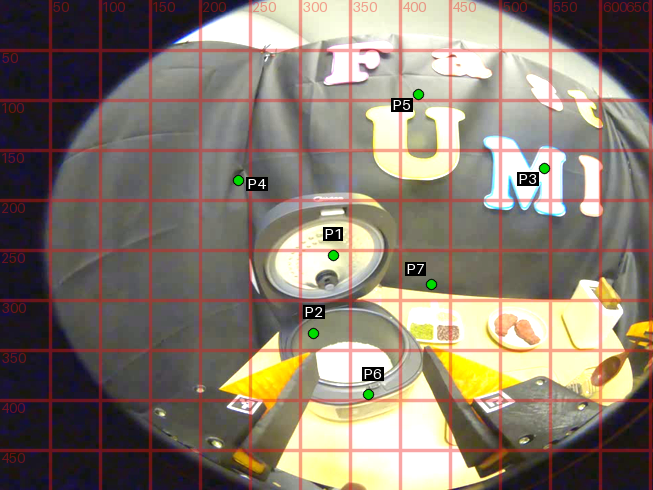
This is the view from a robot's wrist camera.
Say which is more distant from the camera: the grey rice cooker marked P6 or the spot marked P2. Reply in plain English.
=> The spot marked P2 lies farther out.
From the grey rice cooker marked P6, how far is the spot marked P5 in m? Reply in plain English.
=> About 0.992 metres apart.
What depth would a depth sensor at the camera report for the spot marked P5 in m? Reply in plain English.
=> That's 0.580 metres.
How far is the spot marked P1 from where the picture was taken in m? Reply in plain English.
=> Estimated at 0.400 metres.
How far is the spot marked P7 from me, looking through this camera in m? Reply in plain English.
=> The depth is 0.762 metres.
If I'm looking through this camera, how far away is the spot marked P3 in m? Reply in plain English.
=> 0.432 metres from the camera.
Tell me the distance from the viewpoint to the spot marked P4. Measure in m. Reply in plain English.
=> 0.879 metres or so.
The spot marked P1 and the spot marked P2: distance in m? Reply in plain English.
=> About 0.197 metres.
